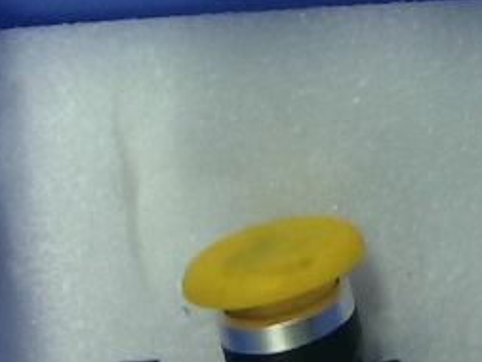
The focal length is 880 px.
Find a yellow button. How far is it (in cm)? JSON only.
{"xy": [282, 260], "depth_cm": 18.1}
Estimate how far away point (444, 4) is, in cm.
20.6
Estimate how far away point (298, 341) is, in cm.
17.8
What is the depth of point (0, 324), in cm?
20.8
